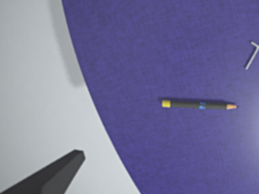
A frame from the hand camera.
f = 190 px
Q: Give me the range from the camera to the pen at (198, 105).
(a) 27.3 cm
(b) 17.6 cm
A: a
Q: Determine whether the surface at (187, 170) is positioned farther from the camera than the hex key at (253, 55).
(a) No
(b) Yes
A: b
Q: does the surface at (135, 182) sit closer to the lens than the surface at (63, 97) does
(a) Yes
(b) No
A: a
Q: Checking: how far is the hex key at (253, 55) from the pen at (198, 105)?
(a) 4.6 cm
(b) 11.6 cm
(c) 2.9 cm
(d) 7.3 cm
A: b
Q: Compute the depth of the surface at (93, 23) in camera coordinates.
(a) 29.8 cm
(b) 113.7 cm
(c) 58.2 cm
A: a
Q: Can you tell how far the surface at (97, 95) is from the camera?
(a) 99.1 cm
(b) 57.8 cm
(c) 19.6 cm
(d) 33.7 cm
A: d
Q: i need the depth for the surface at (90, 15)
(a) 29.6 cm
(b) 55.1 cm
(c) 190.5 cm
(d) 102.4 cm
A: a
